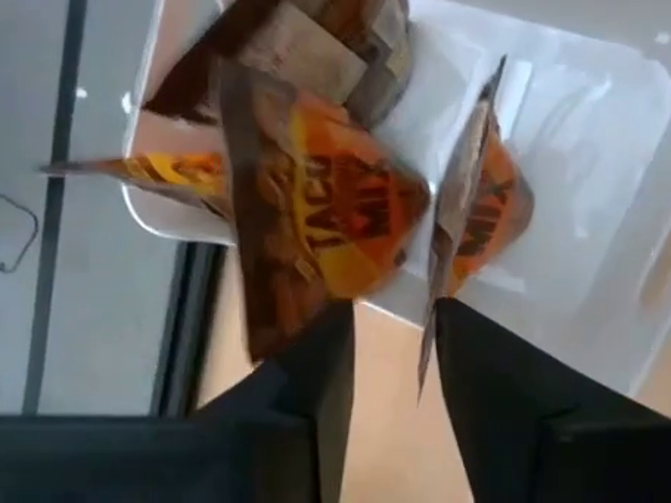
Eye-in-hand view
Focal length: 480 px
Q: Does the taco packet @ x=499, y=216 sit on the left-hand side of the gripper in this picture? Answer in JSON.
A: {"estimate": false}
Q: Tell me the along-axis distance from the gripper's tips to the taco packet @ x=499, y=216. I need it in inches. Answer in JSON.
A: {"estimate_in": 3.2}
